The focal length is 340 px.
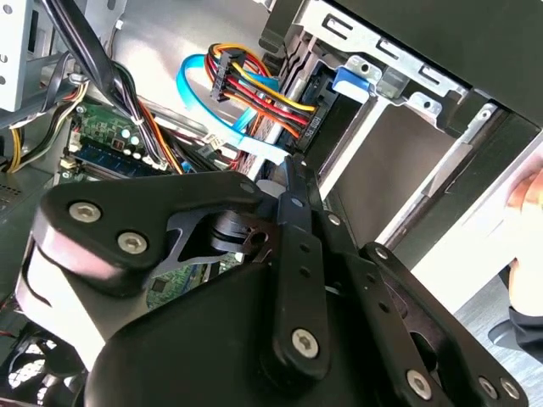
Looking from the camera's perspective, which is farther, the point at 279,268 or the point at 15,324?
the point at 15,324

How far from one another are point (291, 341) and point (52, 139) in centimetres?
33.4

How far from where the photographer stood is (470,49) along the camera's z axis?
0.134m

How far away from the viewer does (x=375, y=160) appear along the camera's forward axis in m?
0.272

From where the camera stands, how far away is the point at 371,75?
0.151 m

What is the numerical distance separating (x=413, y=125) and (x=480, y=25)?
0.348 ft

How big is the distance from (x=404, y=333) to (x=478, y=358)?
26 millimetres

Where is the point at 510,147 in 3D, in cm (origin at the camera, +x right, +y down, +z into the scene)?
(11.1, -2.5, 15.4)

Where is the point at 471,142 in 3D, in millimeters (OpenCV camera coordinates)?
(95, -28, 158)

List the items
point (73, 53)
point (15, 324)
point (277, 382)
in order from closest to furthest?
point (277, 382) < point (73, 53) < point (15, 324)

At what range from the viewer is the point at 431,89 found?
0.146m

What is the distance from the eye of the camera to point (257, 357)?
2.58 inches

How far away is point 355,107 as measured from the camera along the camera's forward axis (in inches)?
6.52

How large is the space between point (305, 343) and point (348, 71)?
0.417ft

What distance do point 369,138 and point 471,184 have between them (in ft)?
0.484

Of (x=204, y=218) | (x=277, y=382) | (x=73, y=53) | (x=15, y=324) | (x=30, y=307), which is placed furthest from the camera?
(x=15, y=324)

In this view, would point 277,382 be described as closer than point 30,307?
Yes

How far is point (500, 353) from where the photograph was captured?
187.3 cm

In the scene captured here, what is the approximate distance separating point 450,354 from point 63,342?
37.9 centimetres

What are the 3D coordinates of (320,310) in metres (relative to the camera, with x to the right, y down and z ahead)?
(0.011, 0.025, 0.075)

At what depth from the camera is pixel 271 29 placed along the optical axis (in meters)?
0.132

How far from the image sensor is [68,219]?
6.9cm
